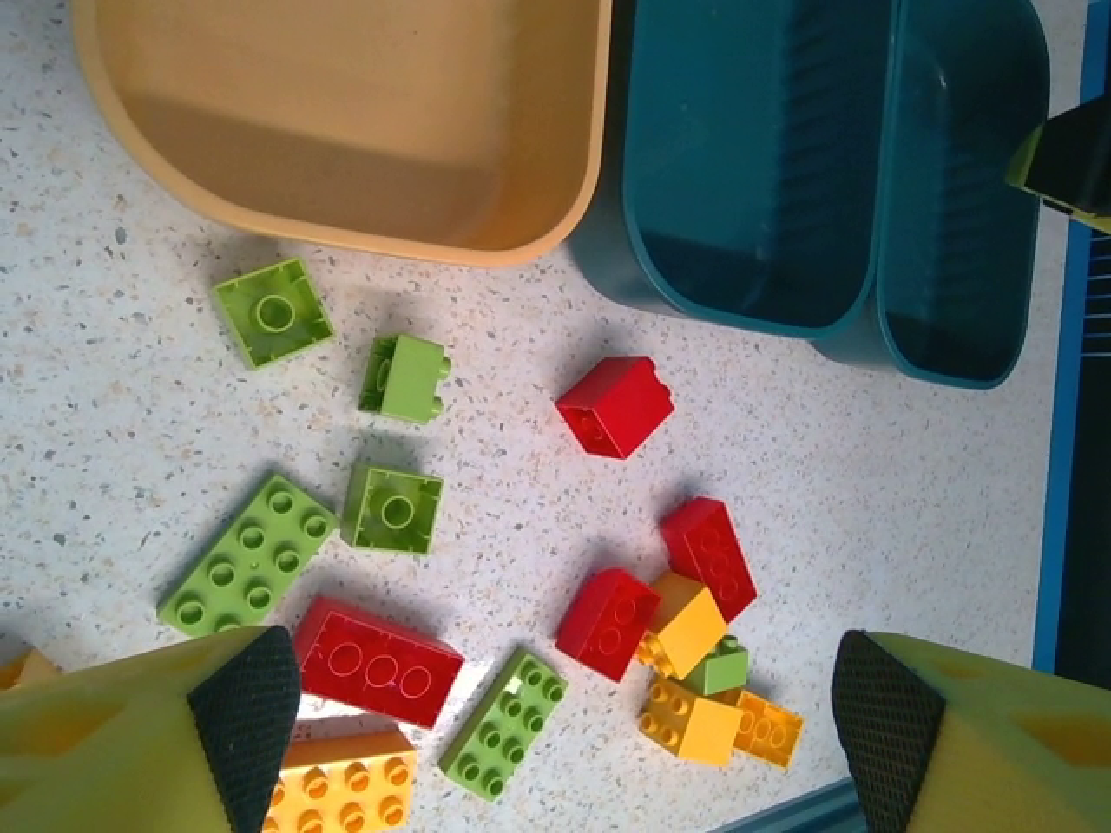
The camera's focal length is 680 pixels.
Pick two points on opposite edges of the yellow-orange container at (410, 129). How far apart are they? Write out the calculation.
True span ≈ 15.2 cm
Edge pixels: (115, 132), (599, 132)
Span in pixels = 599 - 115 = 484 px
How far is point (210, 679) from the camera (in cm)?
7.3
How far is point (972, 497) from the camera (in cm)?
53.7
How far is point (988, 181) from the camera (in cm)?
44.3
